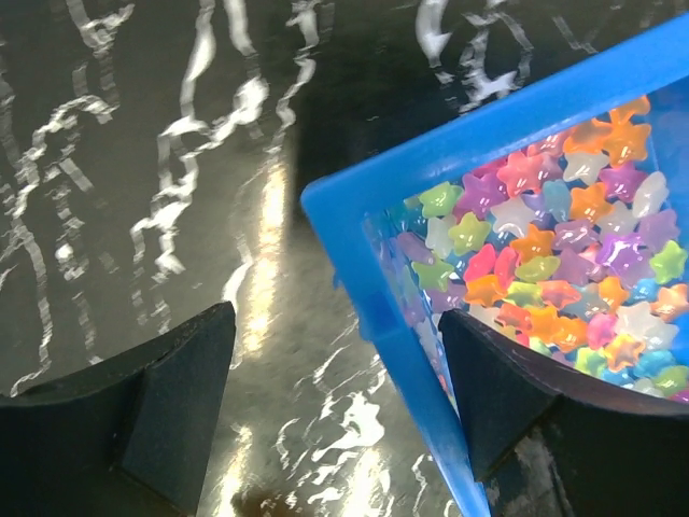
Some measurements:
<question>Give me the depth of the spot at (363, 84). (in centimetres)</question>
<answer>That's 19.2 centimetres.</answer>
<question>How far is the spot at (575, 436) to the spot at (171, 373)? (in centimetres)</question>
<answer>approx 9.1 centimetres</answer>
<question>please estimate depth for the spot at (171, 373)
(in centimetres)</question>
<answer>I'd say 10.6 centimetres.</answer>
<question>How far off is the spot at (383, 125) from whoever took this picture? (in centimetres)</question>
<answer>19.8 centimetres, roughly.</answer>
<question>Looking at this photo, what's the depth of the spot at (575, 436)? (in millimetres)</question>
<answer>The depth is 73 millimetres.</answer>
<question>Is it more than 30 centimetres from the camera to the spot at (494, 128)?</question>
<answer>No</answer>
